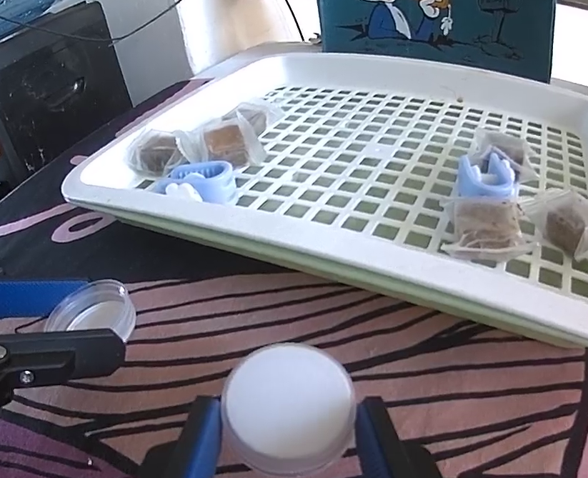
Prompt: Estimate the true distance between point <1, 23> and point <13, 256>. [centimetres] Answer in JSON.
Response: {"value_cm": 31.5}

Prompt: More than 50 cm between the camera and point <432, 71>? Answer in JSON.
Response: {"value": false}

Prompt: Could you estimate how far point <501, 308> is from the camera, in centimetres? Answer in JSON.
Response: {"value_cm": 12.7}

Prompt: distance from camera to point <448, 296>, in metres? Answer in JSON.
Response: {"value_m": 0.136}

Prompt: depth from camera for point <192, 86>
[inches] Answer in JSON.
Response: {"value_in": 17.6}

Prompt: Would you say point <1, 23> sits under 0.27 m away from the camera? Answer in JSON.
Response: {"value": false}

